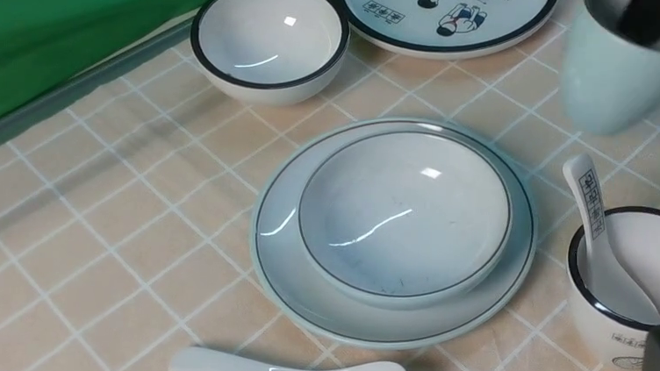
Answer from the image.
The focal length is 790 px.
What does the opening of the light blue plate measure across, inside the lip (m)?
0.16 m

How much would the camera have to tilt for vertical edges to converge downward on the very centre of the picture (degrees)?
41°

